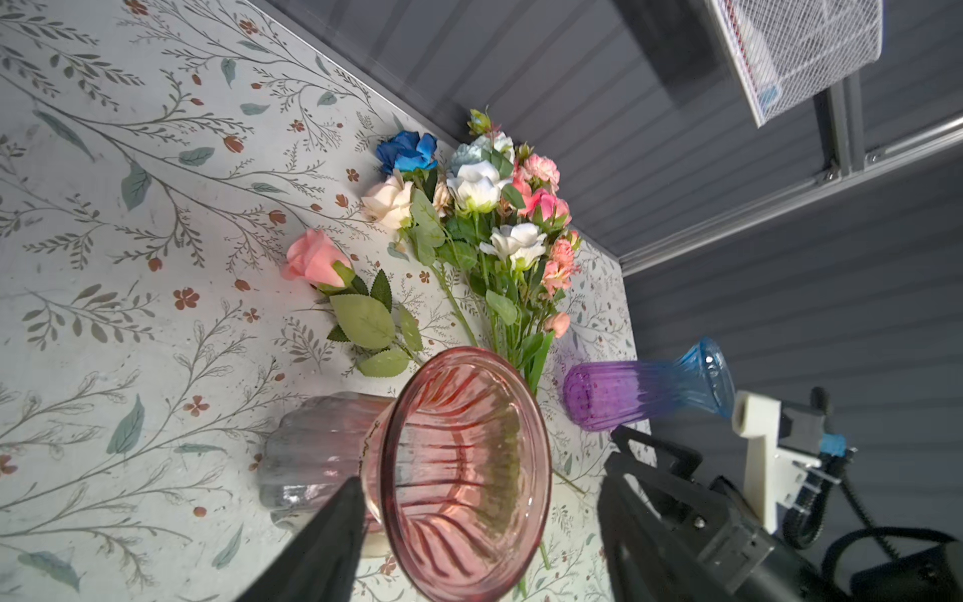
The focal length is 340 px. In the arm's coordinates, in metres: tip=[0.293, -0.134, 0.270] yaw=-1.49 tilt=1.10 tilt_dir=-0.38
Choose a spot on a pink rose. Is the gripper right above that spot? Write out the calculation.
Pink rose: at (312, 254)
Spot straight below the gripper: (270, 489)
Offset right in the image ≈ -0.016 m (measured in the arm's xy plane; from this camera angle, the point appears right of the landing spot)
Offset up in the image ≈ 0.173 m
Image right, in the arm's axes = (cos(yaw), sin(yaw)) = (cos(-1.49), sin(-1.49)) = (0.081, -0.997)
Image up, in the arm's axes = (-sin(yaw), cos(yaw)) = (0.997, 0.081)
Move = offset right × image right + offset up × image up = -0.016 × (0.081, -0.997) + 0.173 × (0.997, 0.081) = (0.171, 0.030) m
Goal = tip + move = (0.293, -0.134) + (0.171, 0.030) = (0.464, -0.104) m
Length of the move = √(0.171² + 0.030²) = 0.174 m
Lined up (within 0.02 m)? 0.174 ≥ 0.02, so no
